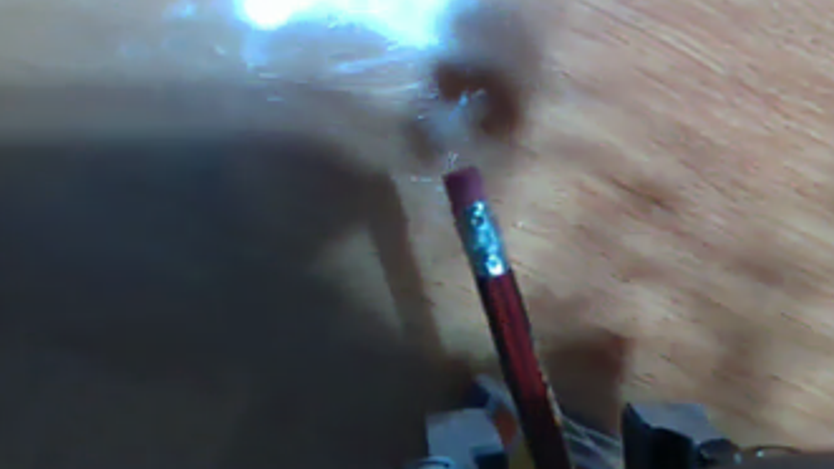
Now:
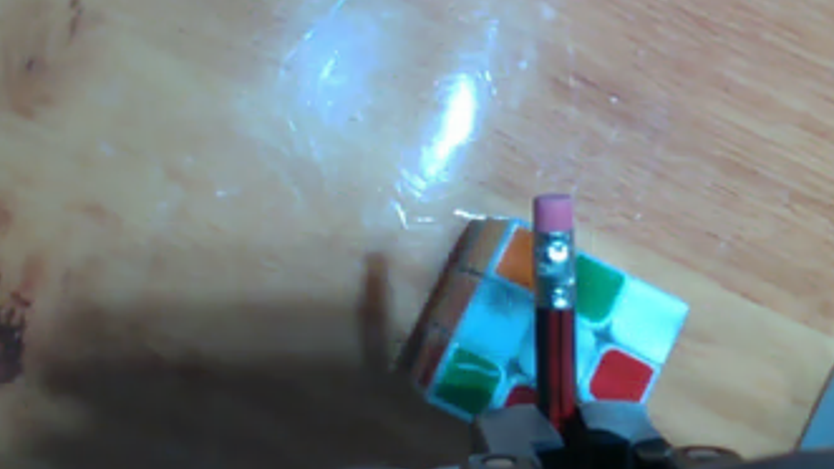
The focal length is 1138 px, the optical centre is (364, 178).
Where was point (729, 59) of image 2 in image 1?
[803, 149]
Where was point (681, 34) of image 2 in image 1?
[743, 118]
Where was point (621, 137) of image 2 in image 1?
[663, 257]
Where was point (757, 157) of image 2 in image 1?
[833, 275]
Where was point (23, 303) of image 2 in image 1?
out of view
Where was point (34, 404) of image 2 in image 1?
out of view
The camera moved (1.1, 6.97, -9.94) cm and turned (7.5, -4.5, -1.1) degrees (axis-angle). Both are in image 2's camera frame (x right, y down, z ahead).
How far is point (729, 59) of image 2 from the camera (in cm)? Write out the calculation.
In image 1: (803, 149)
Lens distortion: small
With the camera's turn undone = (803, 149) rotated by (-7.5, 4.5, 1.1) degrees = (911, 310)
Parallax in y = 310 - 59 = 251 px
Pixels from centre = 310 - 178 = 132 px
Depth = (focal length × move down - pixels from centre × move ahead) / parallax = (1138 × 6.97 - 132 × (-9.94)) / 251 = (7931.86 - (-1312.08)) / 251 = 9243.94 / 251 = 36.8 cm
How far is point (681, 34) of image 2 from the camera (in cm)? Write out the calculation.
In image 1: (743, 118)
Lens distortion: small
With the camera's turn undone = (743, 118) rotated by (-7.5, 4.5, 1.1) degrees = (846, 276)
Parallax in y = 276 - 34 = 242 px
Pixels from centre = 276 - 178 = 98 px
Depth = (focal length × move down - pixels from centre × move ahead) / parallax = (1138 × 6.97 - 98 × (-9.94)) / 242 = (7931.86 - (-974.12)) / 242 = 8905.98 / 242 = 36.8 cm
